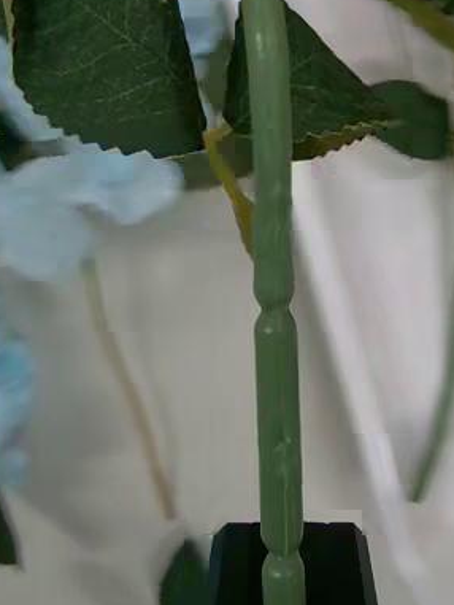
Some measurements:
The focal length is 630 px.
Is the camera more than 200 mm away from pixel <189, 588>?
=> yes
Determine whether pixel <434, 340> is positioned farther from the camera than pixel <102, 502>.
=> no
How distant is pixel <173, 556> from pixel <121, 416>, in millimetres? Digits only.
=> 93
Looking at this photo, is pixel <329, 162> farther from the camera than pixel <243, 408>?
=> no
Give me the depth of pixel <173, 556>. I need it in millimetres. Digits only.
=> 396
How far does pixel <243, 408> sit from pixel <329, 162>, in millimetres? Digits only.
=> 146
